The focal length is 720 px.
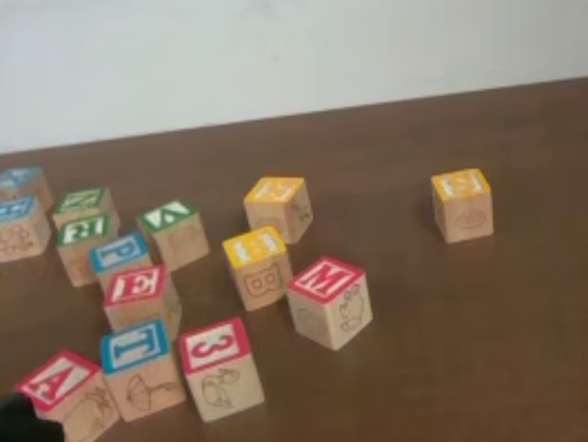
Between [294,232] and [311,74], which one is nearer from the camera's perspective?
[294,232]

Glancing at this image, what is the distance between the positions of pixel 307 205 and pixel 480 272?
0.123 meters

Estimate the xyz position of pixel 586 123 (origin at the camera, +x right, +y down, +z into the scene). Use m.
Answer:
(0.223, -0.074, 0.521)

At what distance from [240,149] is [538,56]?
263 millimetres

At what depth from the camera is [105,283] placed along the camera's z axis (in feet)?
1.382

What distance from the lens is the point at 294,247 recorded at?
0.458 m

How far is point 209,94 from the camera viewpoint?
632mm

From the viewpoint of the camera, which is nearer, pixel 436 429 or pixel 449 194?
pixel 436 429

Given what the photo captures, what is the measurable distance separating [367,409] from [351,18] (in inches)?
14.02

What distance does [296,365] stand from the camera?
1.203ft

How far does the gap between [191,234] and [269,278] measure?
0.261 ft

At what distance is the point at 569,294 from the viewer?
367 millimetres

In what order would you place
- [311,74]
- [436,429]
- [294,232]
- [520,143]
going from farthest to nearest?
[311,74] → [520,143] → [294,232] → [436,429]

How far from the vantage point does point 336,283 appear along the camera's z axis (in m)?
0.365

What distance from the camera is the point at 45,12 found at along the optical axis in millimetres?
604

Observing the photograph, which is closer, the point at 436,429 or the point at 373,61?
the point at 436,429

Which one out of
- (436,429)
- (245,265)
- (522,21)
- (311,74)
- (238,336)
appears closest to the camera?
(436,429)

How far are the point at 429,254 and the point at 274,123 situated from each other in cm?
25.1

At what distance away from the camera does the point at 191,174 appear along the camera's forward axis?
1.876ft

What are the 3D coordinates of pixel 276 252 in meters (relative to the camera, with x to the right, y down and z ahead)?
(-0.008, 0.017, 0.401)

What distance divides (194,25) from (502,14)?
0.836 feet

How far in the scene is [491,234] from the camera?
0.425m

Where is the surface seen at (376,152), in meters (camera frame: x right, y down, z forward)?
(0.064, -0.053, 0.547)
